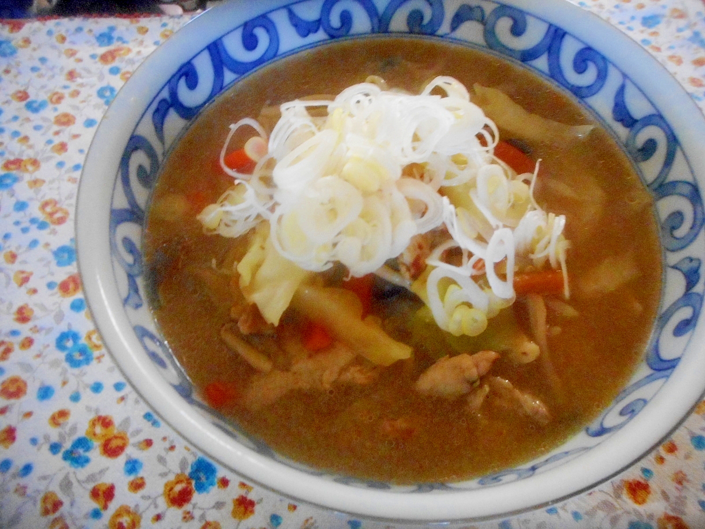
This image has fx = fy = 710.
the pile of sliced onion located at column 391, row 206 overall length	10.1 cm
breadth of the thick soup located at column 402, row 260	15.0 cm
the cabbage piece located at column 349, row 322 maximum length	3.7 cm
